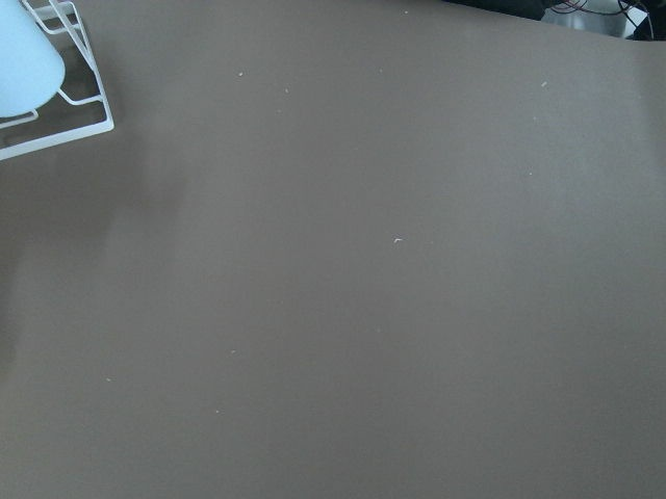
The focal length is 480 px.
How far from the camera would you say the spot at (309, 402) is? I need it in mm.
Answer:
403mm
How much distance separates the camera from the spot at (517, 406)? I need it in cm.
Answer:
42.2cm
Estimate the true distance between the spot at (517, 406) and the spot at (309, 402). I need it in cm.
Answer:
18.2cm
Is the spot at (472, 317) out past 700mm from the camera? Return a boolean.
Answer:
false
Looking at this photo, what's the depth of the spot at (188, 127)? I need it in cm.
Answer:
44.8cm
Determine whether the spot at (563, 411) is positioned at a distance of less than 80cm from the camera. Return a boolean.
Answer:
true
